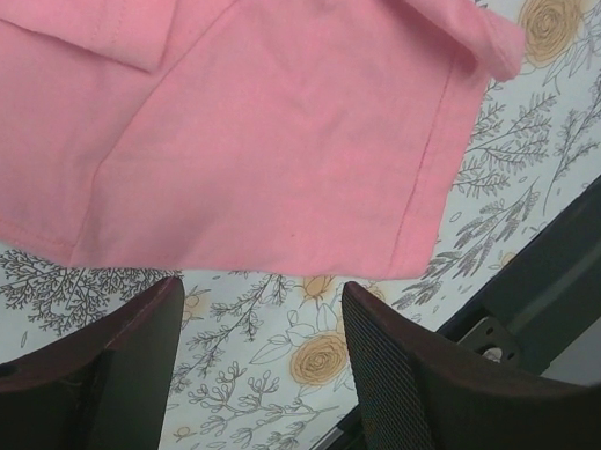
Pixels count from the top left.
Measure the sideways offset of the pink fabric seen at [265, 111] from the jaws. Answer in a sentence. -> The sideways correction needed to align the end effector with the pink fabric is 0.2 centimeters to the right.
Would moving the gripper 3.6 centimeters in its pointing direction leave it still before the pink fabric? -> yes
